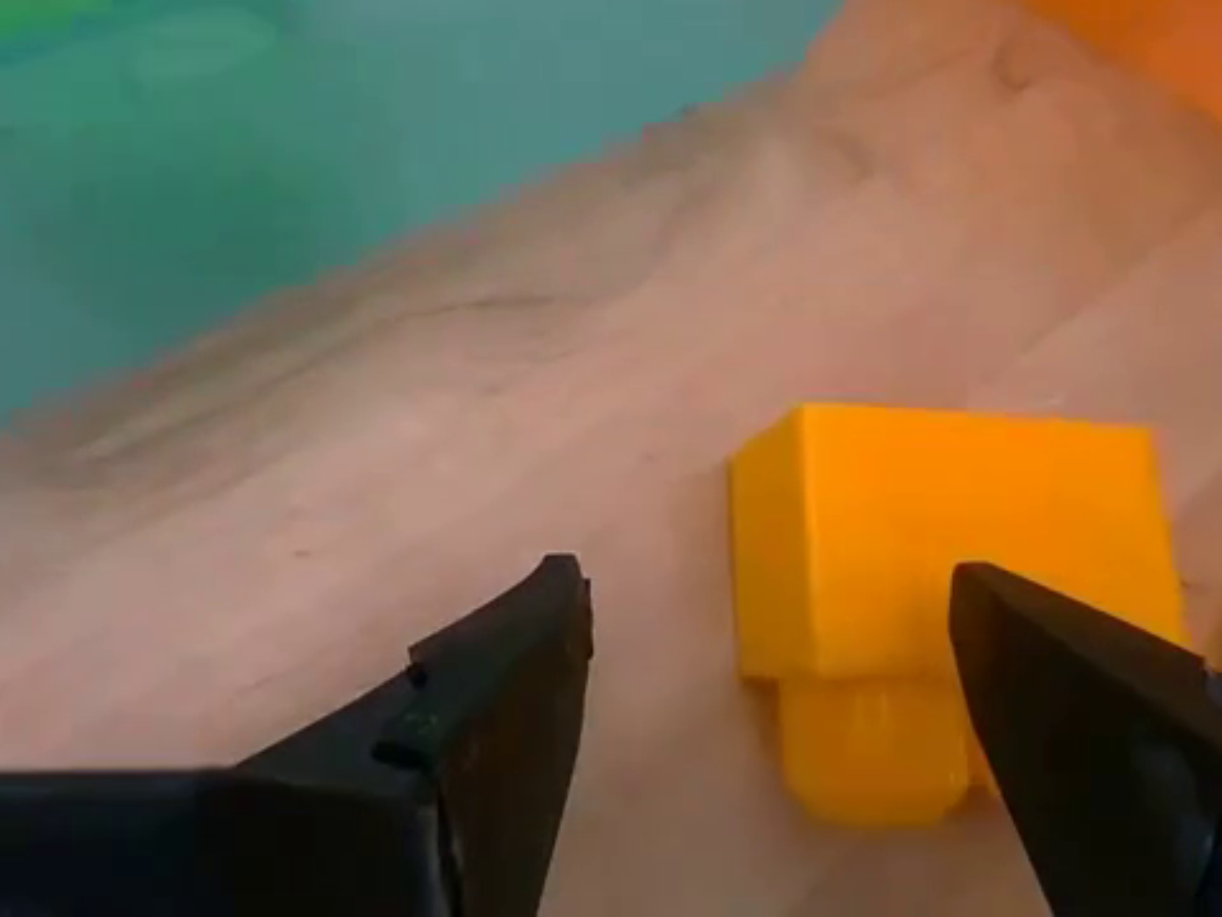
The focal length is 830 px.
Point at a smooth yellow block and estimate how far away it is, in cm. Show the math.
Pixel: (882, 492)
Opposite edges: (734, 543), (1167, 543)
Apparent size = 1167 − 734 = 433 px
Real size ≈ 6.5 cm
Depth = focal length × real size ÷ apparent size = 830 × 6.5 ÷ 433 = 12.5 cm
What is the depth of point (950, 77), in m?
0.186
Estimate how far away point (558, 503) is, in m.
0.136
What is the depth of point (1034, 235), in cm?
18.2
